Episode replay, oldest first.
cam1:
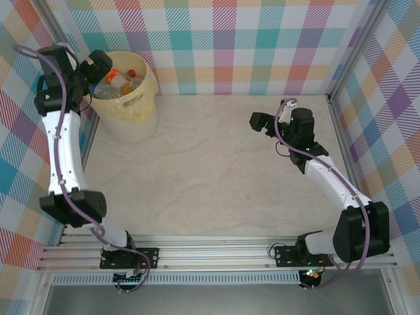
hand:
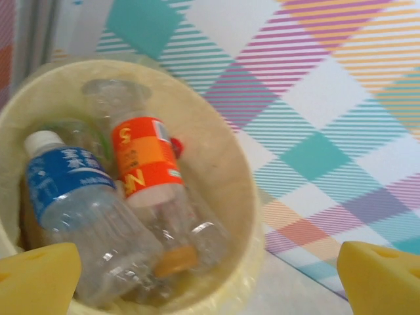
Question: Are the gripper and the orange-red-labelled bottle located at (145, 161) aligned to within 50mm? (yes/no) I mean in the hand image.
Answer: No.

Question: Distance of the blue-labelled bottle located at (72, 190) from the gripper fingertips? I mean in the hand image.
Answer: Approx. 141mm.

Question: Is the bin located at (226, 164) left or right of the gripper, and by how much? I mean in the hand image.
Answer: Right by 28mm.

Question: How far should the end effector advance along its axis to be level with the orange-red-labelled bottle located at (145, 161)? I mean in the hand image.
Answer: Approx. 146mm.

